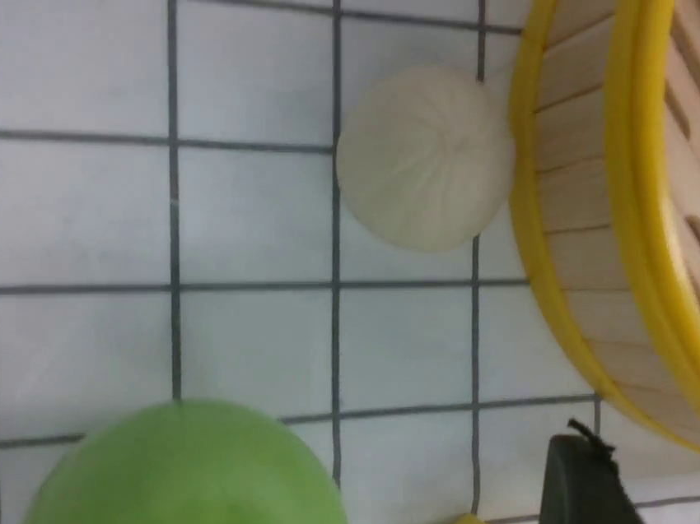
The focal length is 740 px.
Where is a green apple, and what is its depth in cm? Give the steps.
Position in the image: (186, 504)
Edge pixels: (35, 496), (338, 496)
Size in the image = 338 - 35 = 303 px
Real size ~ 6.7 cm
Depth = focal length * real size / size in the image = 740 * 6.7 / 303 = 16.4 cm
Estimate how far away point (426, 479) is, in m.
0.24
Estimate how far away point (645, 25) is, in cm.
18.3
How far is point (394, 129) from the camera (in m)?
0.20
